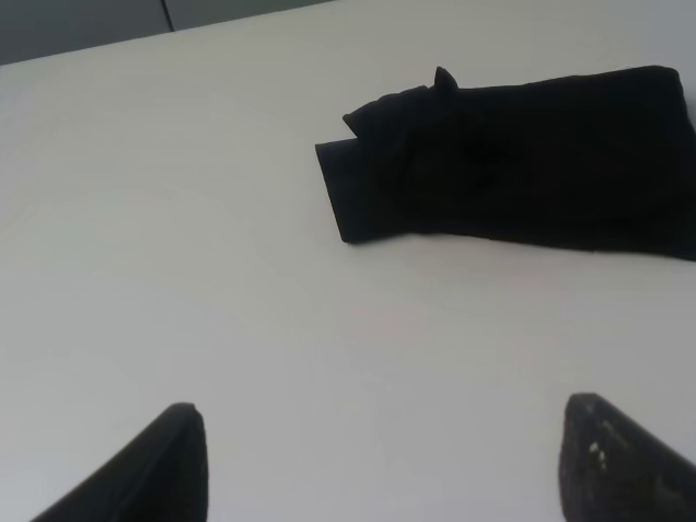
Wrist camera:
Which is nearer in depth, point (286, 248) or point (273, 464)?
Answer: Point (273, 464), it seems.
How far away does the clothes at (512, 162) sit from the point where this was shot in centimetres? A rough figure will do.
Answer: Around 49 cm.
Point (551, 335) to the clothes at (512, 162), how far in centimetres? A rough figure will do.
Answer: Approximately 13 cm.
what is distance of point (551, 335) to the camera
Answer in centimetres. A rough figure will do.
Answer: About 43 cm.
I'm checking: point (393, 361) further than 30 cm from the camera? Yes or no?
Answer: Yes
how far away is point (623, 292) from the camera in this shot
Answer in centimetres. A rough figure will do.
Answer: Around 45 cm.
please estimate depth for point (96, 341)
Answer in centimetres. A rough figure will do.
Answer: Estimated at 44 cm.
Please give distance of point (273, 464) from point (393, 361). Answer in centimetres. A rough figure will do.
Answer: roughly 10 cm
